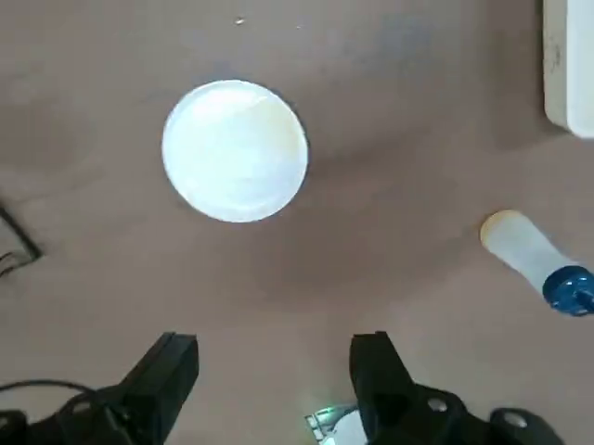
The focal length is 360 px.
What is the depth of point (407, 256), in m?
0.55
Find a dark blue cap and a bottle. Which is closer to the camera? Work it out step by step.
Dark blue cap: at (568, 289), depth ≈ 39.1 cm
Bottle: at (510, 235), depth ≈ 49.7 cm
Comparison: 39.1 < 49.7
Answer: dark blue cap
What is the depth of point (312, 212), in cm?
51.8
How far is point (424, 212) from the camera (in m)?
0.52
